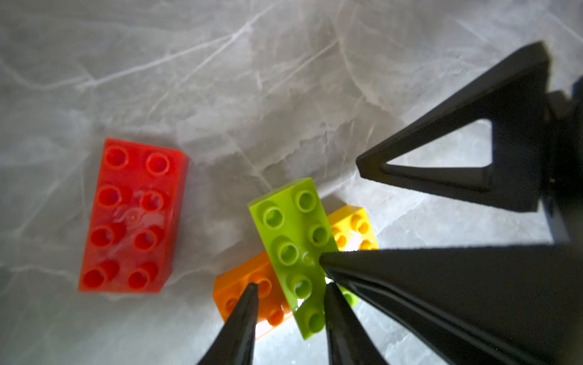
- How far am I from the orange brick seen at (226, 291), measured at the fingertips in inches?
- 1.3 in.
